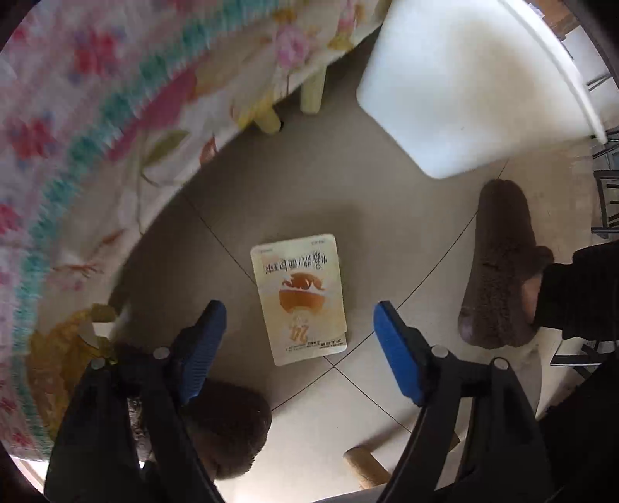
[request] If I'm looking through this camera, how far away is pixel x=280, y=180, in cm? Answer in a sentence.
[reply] The photo places pixel x=280, y=180 at a depth of 25.0 centimetres.
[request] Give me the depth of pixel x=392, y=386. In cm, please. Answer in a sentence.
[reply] The estimated depth of pixel x=392, y=386 from the camera is 25.4 centimetres.
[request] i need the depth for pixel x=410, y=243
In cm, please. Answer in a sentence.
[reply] From the look of it, pixel x=410, y=243 is 26.3 centimetres from the camera.
